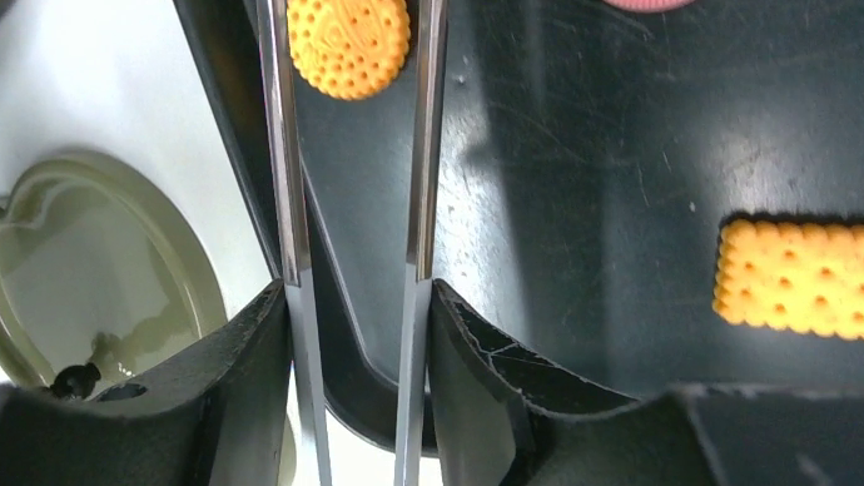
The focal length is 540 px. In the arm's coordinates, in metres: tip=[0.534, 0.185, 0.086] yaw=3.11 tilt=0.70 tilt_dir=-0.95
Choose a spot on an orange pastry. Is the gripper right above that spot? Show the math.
Orange pastry: at (346, 11)
Spot straight below the gripper: (444, 215)
Error right in the image: about -0.034 m
Error up in the image: about 0.074 m
Image right, in the arm's axes = (cos(yaw), sin(yaw)) = (cos(3.11), sin(3.11)) = (-1.000, 0.032)
Image up, in the arm's axes = (-sin(yaw), cos(yaw)) = (-0.032, -1.000)
Move = error right * image right + error up * image up = -0.034 * (-1.000, 0.032) + 0.074 * (-0.032, -1.000) = (0.032, -0.075) m
New position = tip + move = (0.534, 0.185) + (0.032, -0.075) = (0.566, 0.110) m
Distance to move = sqrt(0.032^2 + (-0.075)^2) = 0.082 m
Lined up (within 0.02 m)? 0.082 >= 0.02, so no
